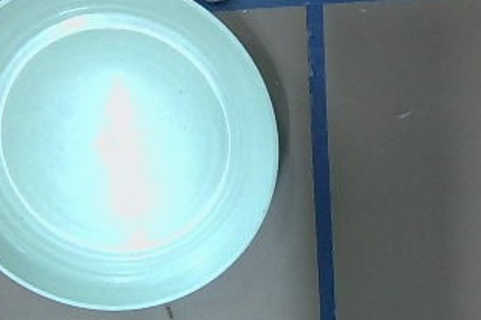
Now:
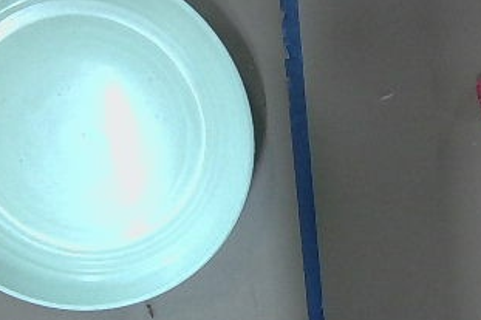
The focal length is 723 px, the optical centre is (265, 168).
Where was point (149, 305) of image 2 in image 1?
[169, 307]
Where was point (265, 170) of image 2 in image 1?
[286, 183]
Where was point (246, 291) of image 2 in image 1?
[262, 296]
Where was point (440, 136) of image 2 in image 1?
[452, 154]
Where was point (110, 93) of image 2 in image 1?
[141, 103]
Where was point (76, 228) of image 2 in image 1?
[103, 231]
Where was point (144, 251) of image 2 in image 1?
[167, 255]
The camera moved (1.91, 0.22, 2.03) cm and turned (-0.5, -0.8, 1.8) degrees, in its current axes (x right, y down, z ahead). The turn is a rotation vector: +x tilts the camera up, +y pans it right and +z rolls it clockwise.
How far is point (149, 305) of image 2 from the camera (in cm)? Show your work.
In image 1: (169, 307)
Lens distortion: small
Without the rotation = (169, 307) rotated by (0.5, 0.8, -1.8) degrees = (184, 303)
Parallax in x = 184 - 149 = 35 px
Pixels from centre = 184 - 265 = -81 px
Depth = (focal length × move right - pixels from centre × move ahead) / parallax = (723 × 1.91 - (-81) × 2.03) / 35 = (1380.93 - (-164.43)) / 35 = 1545.36 / 35 = 44.2 cm
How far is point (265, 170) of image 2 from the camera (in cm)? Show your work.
In image 1: (286, 183)
Lens distortion: small
Without the rotation = (286, 183) rotated by (0.5, 0.8, -1.8) degrees = (296, 176)
Parallax in x = 296 - 265 = 31 px
Pixels from centre = 296 - 265 = 31 px
Depth = (focal length × move right - pixels from centre × move ahead) / parallax = (723 × 1.91 - 31 × 2.03) / 31 = (1380.93 - 62.93) / 31 = 1318 / 31 = 42.5 cm
